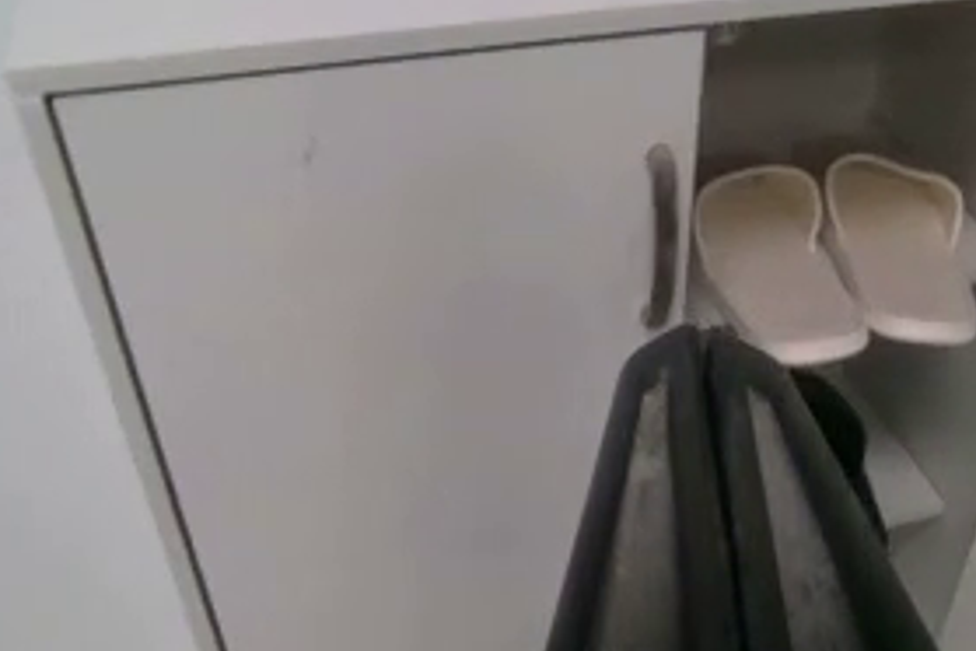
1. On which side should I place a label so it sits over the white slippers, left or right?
Right.
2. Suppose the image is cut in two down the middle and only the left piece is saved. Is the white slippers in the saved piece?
No.
